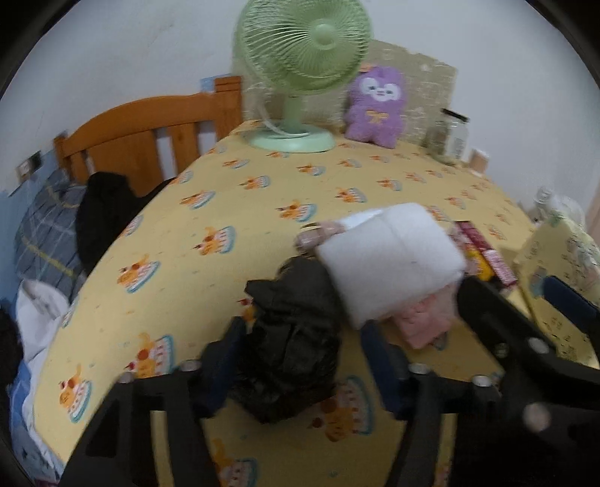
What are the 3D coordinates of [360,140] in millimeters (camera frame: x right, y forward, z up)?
(132, 460, 274)

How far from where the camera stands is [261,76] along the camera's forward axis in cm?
24.1

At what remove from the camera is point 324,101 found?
490 millimetres

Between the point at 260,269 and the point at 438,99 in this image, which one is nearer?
the point at 260,269

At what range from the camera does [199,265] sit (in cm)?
17.2

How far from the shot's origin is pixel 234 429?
0.306 ft

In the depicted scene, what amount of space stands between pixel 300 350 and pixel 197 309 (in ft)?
0.276

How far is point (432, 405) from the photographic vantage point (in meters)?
0.052

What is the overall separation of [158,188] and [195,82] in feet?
1.252

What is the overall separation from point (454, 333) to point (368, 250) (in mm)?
94

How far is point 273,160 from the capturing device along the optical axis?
1.095ft

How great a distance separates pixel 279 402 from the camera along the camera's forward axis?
0.089 meters

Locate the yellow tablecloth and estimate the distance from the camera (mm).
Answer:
(225, 210), 227 mm

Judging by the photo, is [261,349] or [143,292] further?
[143,292]

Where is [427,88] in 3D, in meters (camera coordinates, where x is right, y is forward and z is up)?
(0.330, 0.413, 0.459)

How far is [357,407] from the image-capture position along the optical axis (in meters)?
0.107

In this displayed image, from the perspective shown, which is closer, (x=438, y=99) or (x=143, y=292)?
(x=143, y=292)

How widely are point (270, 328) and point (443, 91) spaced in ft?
2.296
